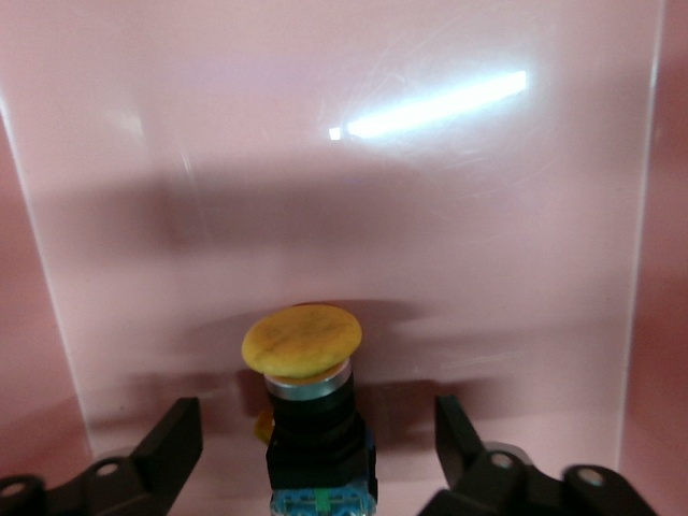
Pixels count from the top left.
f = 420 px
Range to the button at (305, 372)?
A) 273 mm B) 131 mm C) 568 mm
B)
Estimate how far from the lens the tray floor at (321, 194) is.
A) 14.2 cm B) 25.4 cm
A)
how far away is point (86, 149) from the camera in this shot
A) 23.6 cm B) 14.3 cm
B)
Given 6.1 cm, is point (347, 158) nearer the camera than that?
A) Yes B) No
B)
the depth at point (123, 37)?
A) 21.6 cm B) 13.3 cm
B)
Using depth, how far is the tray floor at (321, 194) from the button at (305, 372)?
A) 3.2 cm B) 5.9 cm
B)
